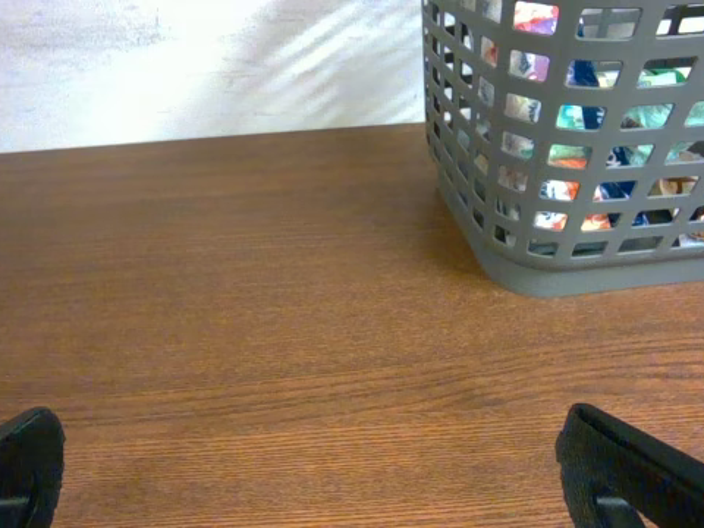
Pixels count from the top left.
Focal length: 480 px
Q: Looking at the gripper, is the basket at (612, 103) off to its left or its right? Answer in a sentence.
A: Pretty sure it's right.
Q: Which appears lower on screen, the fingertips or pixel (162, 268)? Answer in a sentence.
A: The fingertips are lower in the photo.
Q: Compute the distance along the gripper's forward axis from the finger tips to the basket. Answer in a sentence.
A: That'd be 7.0 inches.
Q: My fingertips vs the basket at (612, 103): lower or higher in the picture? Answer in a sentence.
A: The fingertips are lower in the picture.
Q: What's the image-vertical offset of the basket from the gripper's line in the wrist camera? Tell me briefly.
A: Looks like 1.6 inches up.
